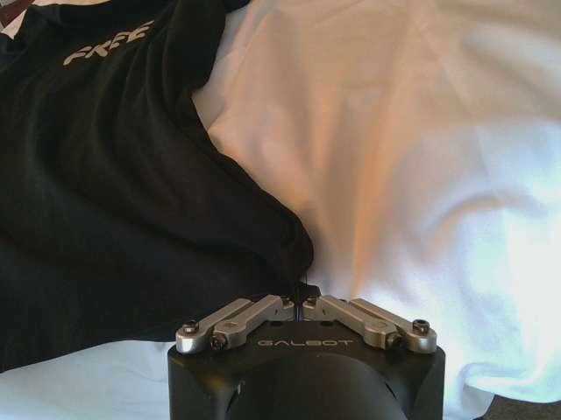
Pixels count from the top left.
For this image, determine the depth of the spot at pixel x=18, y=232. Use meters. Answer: 0.30 m.
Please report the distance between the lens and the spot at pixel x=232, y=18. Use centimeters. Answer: 41 cm.
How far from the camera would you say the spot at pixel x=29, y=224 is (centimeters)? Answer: 30 cm.
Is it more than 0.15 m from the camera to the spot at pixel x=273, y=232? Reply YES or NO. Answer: YES.
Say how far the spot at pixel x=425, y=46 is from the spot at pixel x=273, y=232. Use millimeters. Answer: 170 mm.
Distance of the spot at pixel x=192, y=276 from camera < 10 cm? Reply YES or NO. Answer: NO.
